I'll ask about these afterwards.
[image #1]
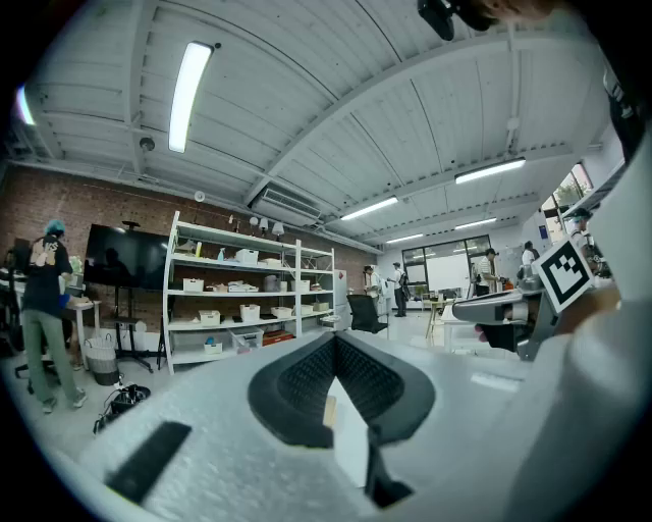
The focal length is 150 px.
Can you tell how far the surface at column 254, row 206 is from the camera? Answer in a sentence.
The distance from the camera to the surface at column 254, row 206 is 2.8 metres.
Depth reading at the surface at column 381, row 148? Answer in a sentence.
Seen from the camera, the surface at column 381, row 148 lies at a depth of 1.9 metres.
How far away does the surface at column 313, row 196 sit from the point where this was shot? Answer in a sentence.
The camera is separated from the surface at column 313, row 196 by 2.9 metres.
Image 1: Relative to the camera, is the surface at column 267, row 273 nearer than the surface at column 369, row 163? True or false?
false
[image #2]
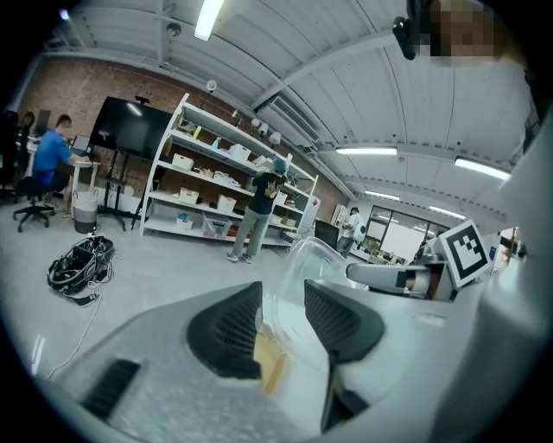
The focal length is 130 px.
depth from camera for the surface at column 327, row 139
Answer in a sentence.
The range from the camera to the surface at column 327, row 139 is 2.9 metres.
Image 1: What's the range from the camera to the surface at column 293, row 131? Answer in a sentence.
Along the camera's viewing axis, the surface at column 293, row 131 is 1.6 metres out.
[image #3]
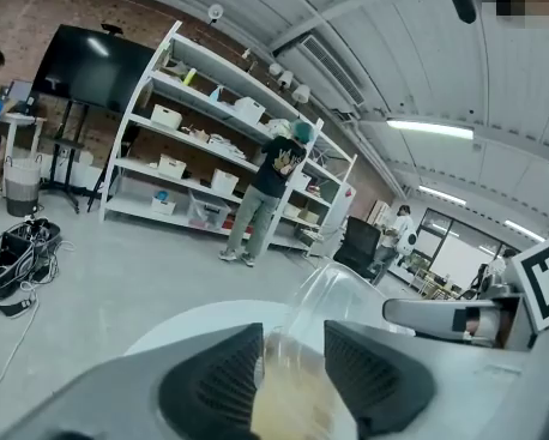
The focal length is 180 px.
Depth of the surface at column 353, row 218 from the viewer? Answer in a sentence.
Seen from the camera, the surface at column 353, row 218 lies at a depth of 2.1 metres.
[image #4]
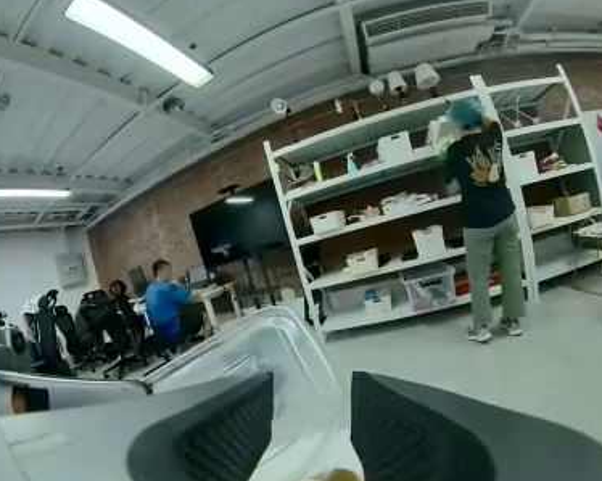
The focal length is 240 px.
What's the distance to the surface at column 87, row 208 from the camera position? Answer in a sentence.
Along the camera's viewing axis, the surface at column 87, row 208 is 3.8 metres out.
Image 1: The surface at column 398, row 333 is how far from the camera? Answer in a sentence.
Looking through the camera, the surface at column 398, row 333 is about 3.1 metres away.
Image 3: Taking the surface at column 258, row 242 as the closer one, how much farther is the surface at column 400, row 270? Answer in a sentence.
From the camera, the surface at column 400, row 270 is more distant than the surface at column 258, row 242 by 3.0 metres.
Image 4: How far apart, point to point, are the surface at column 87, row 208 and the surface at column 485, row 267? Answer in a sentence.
Between the surface at column 87, row 208 and the surface at column 485, row 267, the distance is 5.9 metres.
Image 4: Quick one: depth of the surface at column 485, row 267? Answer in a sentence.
Measured from the camera, the surface at column 485, row 267 is 1.4 metres away.
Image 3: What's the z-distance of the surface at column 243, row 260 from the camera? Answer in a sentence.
The surface at column 243, row 260 lies at roughly 2.1 metres from the camera.
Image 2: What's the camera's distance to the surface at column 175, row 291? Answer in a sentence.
Judging by eye, the surface at column 175, row 291 is 0.9 metres from the camera.
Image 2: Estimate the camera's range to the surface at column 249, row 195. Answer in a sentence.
The surface at column 249, row 195 sits 2.8 metres from the camera.
